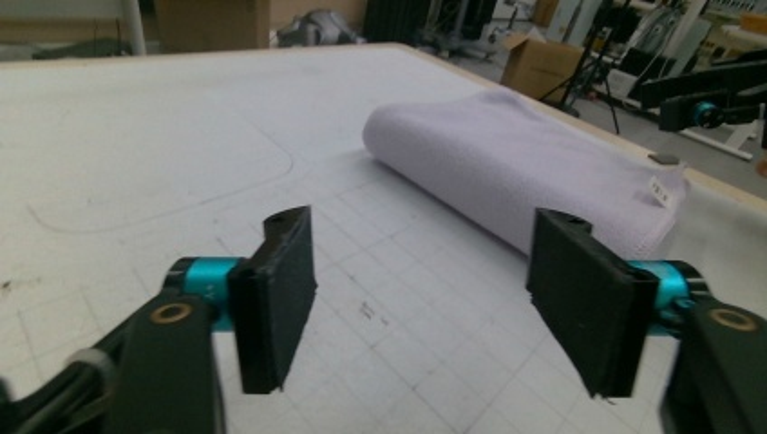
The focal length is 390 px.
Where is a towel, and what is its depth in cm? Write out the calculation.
Position in the image: (514, 167)
Opposite edges: (376, 110), (666, 236)
Apparent size = √((666 − 376)² + (236 − 110)²) = 316 px
Real size ≈ 18.8 cm
Depth = focal length × real size / apparent size = 390 × 18.8 / 316 = 23.2 cm
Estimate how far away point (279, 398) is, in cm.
14.2
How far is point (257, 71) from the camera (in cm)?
40.2
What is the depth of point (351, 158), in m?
0.29
